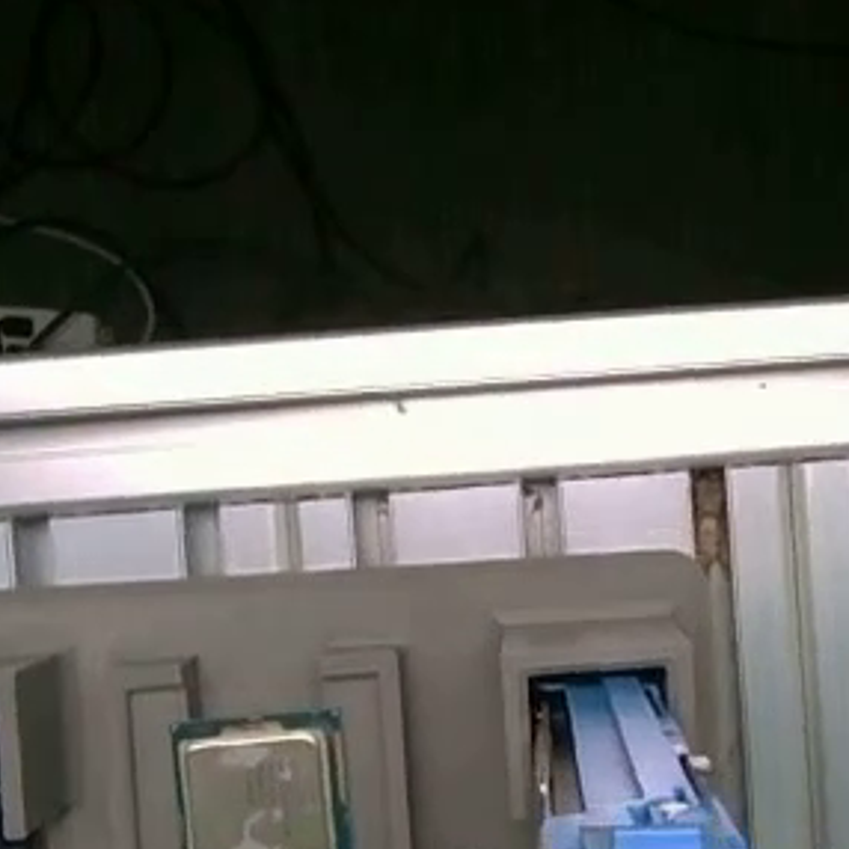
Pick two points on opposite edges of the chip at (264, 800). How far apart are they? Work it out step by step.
Physical size: about 3.5 cm
Endpoints: (181, 807), (341, 795)
Apparent size = sqrt((341 - 181)^2 + (807 - 795)^2) = 160 px
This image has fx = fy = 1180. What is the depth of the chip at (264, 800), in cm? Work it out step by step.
Distance from the camera = focal length * physical size / apparent size = 1180 * 3.5 / 160 = 25.8 cm
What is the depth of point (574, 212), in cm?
110.3
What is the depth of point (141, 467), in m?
0.274
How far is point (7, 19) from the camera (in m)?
1.088
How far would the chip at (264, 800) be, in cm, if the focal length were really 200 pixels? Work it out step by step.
Distance from the camera = focal length * physical size / apparent size = 200 * 3.5 / 160 = 4.4 cm
